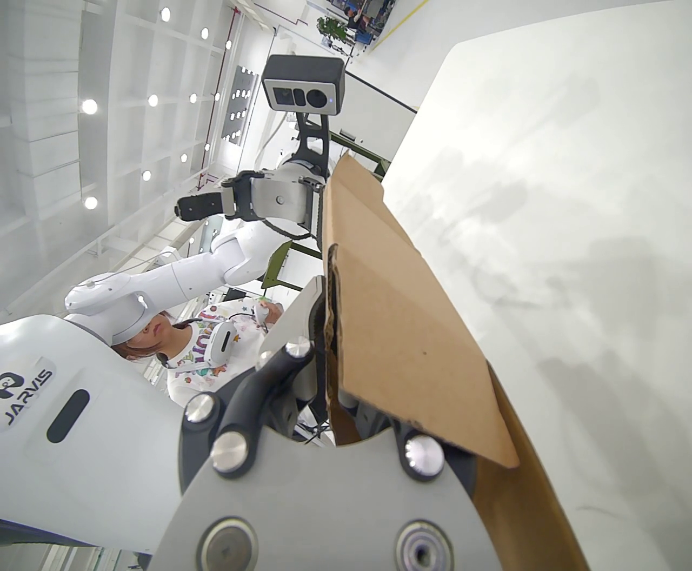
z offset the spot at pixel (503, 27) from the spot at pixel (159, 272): 85.9 centimetres
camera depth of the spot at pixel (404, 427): 6.3 centimetres
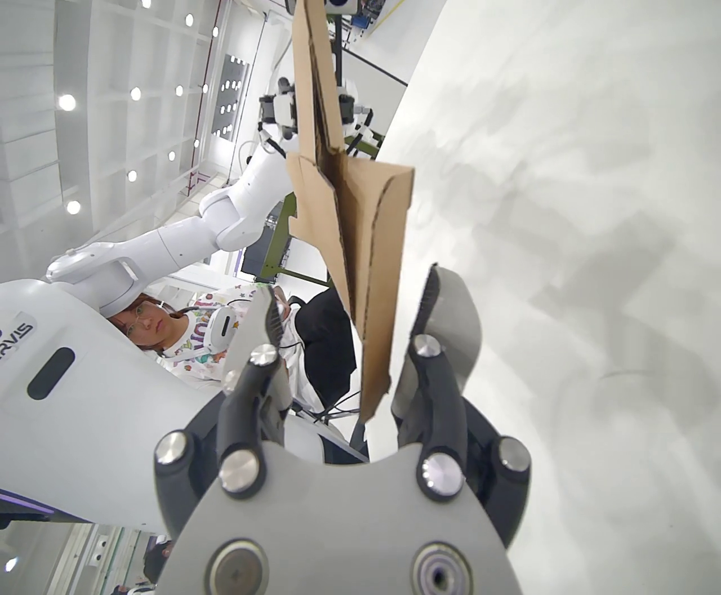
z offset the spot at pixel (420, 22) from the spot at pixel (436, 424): 244.3 centimetres
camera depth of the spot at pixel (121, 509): 31.3 centimetres
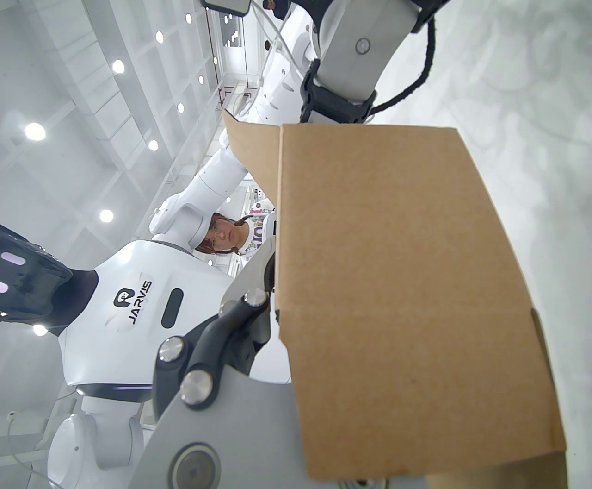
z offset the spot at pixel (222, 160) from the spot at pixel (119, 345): 14.8 centimetres
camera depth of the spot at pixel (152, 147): 492.5 centimetres
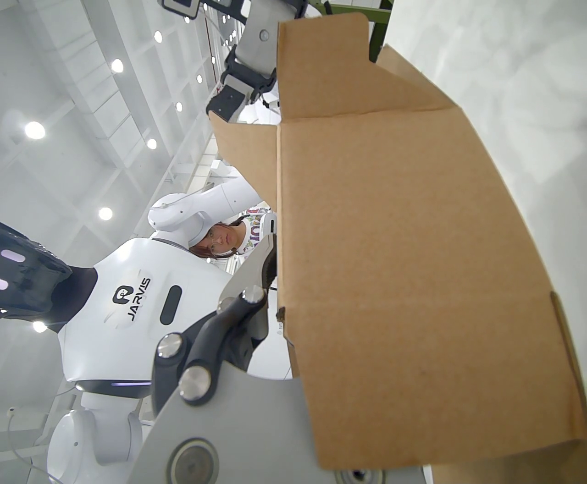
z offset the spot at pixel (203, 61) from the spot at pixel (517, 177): 544.7 centimetres
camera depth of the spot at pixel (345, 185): 8.1 centimetres
